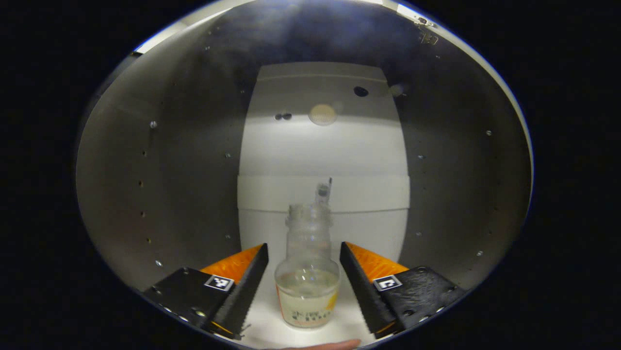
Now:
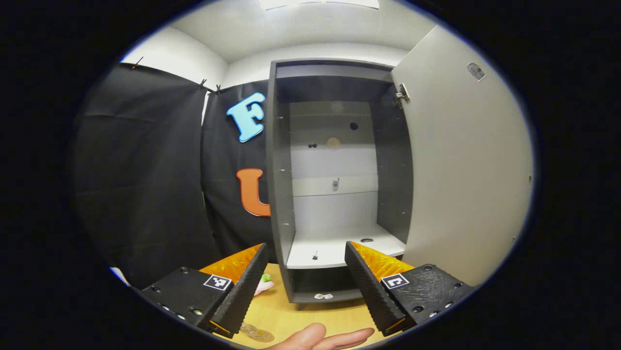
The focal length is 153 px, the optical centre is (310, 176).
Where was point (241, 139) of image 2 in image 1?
hidden
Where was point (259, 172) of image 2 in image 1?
hidden
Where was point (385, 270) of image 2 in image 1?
on the gripper
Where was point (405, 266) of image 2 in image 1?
on the gripper
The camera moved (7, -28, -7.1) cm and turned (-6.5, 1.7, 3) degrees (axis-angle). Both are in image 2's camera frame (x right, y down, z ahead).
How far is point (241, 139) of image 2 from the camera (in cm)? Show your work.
In image 1: hidden, so can't triangulate
Depth by eye: about 84.3 cm
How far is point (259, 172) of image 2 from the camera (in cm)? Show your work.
In image 1: hidden, so can't triangulate
Depth by eye: about 83.0 cm
